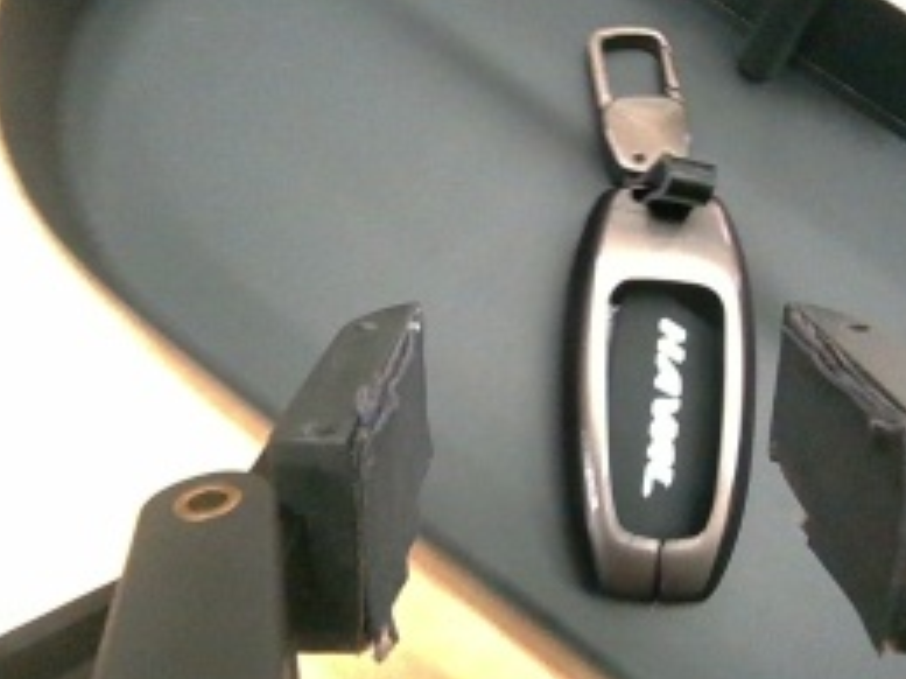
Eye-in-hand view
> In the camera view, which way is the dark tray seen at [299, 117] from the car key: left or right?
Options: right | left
left
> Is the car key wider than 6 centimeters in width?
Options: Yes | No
No
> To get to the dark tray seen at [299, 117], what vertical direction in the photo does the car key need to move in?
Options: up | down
up
